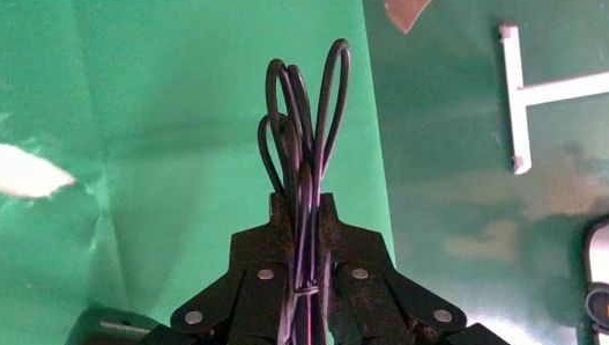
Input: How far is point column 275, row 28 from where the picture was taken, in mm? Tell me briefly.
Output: The distance between the lens and point column 275, row 28 is 423 millimeters.
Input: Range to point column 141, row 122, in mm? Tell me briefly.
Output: Point column 141, row 122 lies at roughly 358 millimeters from the camera.
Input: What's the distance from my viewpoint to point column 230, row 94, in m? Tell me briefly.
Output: Along the camera's viewing axis, point column 230, row 94 is 0.40 meters out.
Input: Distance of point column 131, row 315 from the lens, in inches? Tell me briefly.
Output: The depth of point column 131, row 315 is 14 inches.
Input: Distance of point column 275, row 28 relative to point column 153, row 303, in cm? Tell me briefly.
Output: The Euclidean distance from point column 153, row 303 to point column 275, row 28 measures 24 centimeters.
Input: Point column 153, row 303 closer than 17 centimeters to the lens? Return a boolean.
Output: False
